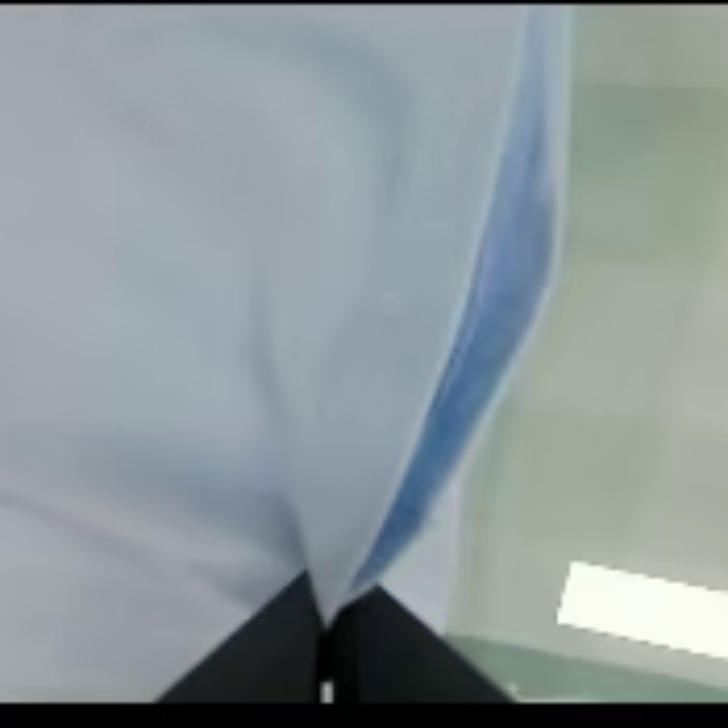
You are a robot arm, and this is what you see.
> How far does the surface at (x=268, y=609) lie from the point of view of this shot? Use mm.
The camera is separated from the surface at (x=268, y=609) by 167 millimeters.
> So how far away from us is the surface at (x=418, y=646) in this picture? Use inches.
The depth of the surface at (x=418, y=646) is 5.9 inches.
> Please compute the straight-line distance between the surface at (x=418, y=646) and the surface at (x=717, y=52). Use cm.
The direct distance between the surface at (x=418, y=646) and the surface at (x=717, y=52) works out to 13.5 centimeters.
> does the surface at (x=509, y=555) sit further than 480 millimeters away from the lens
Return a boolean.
false
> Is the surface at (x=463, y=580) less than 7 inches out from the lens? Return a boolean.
false
